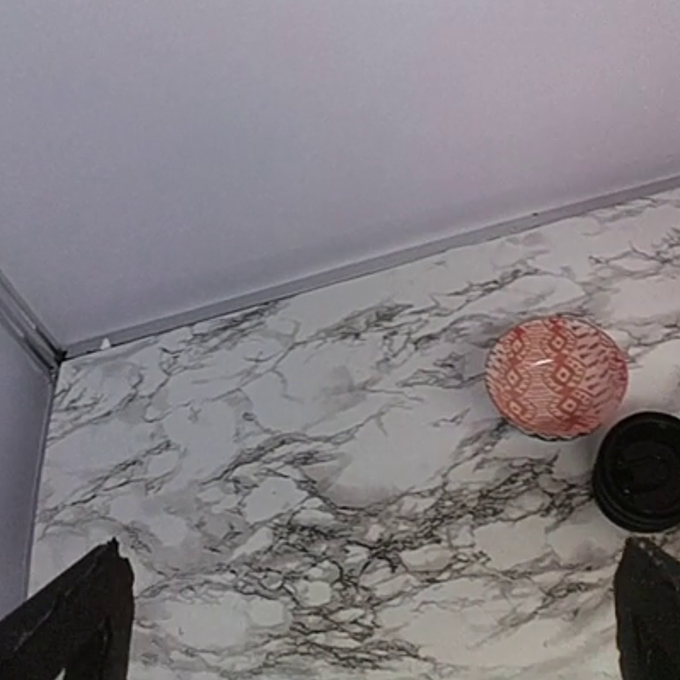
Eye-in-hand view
### If you want to line up with the red patterned bowl seen at (554, 374), is it a left or a right move?
right

### If you want to line up with the black lid seen at (653, 467), is it a left or a right move?
right

### would 20 centimeters of forward travel leave the gripper short of the red patterned bowl seen at (554, 374)
yes

